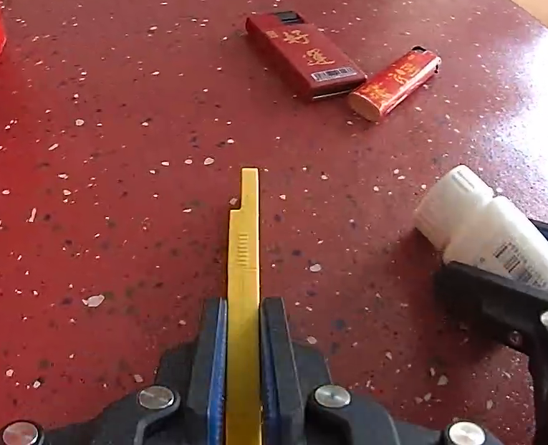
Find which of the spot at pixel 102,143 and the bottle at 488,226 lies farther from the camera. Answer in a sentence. The spot at pixel 102,143 is farther.
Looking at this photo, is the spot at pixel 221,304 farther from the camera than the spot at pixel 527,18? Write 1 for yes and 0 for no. 0
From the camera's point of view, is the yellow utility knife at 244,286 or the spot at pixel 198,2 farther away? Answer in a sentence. The spot at pixel 198,2 is further away.
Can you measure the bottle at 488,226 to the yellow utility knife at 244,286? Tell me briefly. Roughly 79 mm in a straight line.
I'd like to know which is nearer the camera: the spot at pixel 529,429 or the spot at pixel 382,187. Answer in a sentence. The spot at pixel 529,429 is closer.
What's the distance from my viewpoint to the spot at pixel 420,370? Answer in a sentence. I'd estimate 128 mm.
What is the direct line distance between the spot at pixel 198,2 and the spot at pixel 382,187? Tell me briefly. 168 mm or so.
